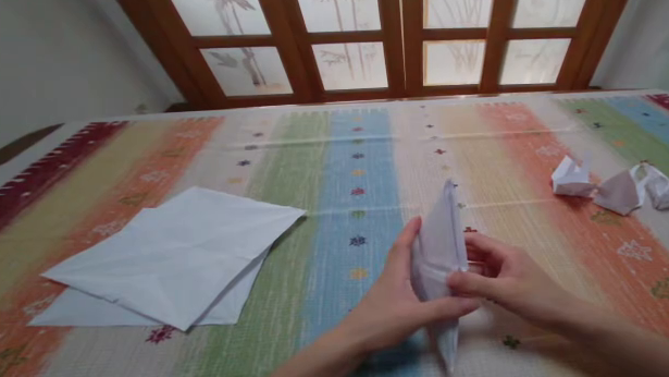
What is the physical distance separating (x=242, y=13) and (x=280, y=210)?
1.857m

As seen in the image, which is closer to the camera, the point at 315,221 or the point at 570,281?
the point at 570,281

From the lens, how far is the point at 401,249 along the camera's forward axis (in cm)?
29.8

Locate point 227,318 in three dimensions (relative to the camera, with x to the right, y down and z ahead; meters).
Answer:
(-0.105, 0.179, 0.386)

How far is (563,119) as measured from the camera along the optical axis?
0.618 meters

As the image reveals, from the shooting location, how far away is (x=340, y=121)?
748 mm

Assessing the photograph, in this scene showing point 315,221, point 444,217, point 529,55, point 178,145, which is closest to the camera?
point 444,217

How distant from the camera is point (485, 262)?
0.290 meters

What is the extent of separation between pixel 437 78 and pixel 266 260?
6.817 feet

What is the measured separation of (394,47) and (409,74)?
0.234 meters

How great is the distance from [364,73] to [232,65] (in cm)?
74.8

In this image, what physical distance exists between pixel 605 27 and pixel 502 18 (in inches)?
23.65

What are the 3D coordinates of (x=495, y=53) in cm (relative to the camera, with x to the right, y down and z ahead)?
(96.0, -108.8, 189.6)

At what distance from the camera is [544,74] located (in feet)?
6.377

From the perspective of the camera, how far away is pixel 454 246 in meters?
0.257

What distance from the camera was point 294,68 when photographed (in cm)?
215.3

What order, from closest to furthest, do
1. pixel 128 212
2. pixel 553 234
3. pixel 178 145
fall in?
pixel 553 234 → pixel 128 212 → pixel 178 145

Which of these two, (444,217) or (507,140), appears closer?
(444,217)

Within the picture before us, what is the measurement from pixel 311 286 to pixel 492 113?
58.7 centimetres

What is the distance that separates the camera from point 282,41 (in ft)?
6.605

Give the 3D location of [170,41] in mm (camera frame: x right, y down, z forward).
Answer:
(-822, -1024, 2110)

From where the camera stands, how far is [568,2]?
159.7 centimetres
